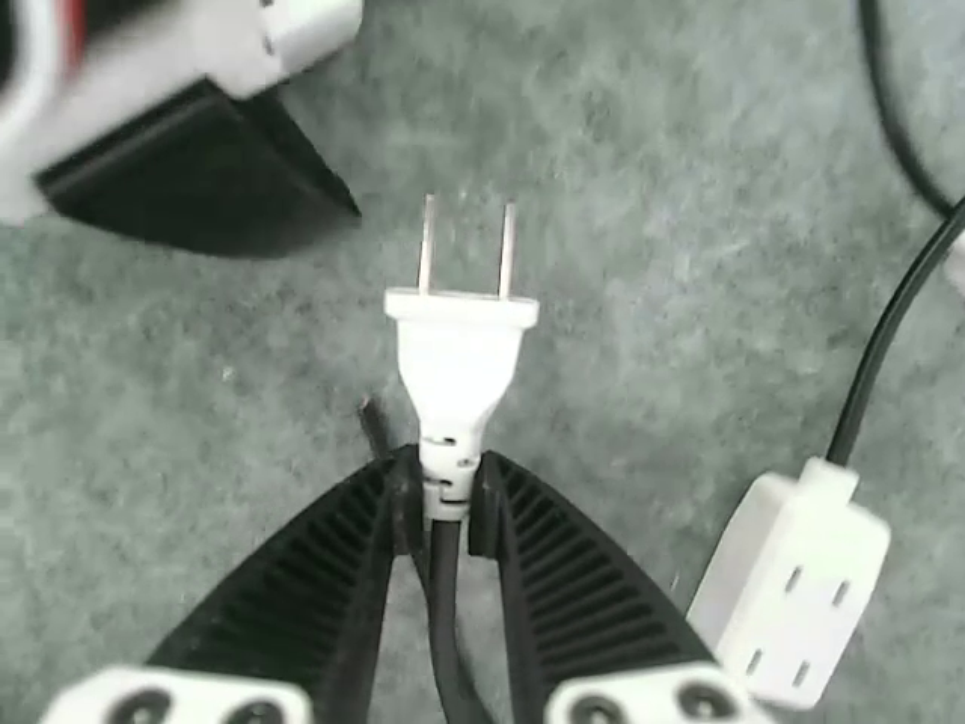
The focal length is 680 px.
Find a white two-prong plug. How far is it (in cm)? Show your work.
Location: (460, 338)
Endpoints: (399, 366), (521, 343)
Apparent size = √((521 − 399)² + (366 − 343)²) = 124 px
Actual size ≈ 2.1 cm
Depth = focal length × actual size ÷ apparent size = 680 × 2.1 ÷ 124 = 11.5 cm
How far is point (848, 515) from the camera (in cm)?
15.7
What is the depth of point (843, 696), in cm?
18.7
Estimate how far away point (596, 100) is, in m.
0.15
